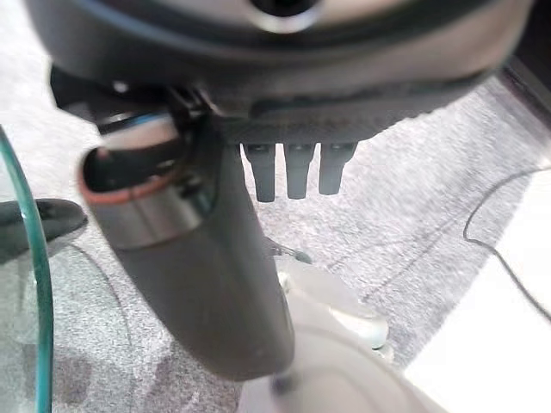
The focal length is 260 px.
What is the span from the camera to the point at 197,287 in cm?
7.0

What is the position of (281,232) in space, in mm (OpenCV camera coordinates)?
(14, 38, 547)

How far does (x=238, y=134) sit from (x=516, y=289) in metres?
0.771

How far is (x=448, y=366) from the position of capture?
554 millimetres

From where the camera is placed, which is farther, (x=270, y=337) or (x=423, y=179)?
(x=423, y=179)

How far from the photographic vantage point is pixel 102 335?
0.509 meters

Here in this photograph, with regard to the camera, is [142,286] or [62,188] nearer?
[142,286]

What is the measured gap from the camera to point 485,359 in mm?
560

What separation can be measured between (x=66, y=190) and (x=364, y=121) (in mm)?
647

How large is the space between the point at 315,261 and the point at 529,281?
49.0cm

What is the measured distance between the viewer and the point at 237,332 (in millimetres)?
82

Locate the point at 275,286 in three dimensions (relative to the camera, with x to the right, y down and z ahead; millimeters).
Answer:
(0, 25, 89)

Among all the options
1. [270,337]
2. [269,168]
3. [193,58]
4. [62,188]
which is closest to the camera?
[193,58]

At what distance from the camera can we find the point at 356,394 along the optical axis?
0.400ft

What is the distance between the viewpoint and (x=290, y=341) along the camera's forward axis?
101mm

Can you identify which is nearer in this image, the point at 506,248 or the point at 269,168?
the point at 269,168

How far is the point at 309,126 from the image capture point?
70 mm

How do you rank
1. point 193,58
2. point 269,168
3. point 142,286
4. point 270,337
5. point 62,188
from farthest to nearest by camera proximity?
point 62,188
point 269,168
point 270,337
point 142,286
point 193,58

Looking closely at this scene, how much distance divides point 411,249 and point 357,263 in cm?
12.3

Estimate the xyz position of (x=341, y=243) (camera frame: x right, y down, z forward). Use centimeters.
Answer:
(14.2, 6.2, 55.4)

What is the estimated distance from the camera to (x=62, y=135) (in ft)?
1.768

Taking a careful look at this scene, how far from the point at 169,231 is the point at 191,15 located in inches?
1.65

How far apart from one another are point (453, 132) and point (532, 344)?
509 millimetres
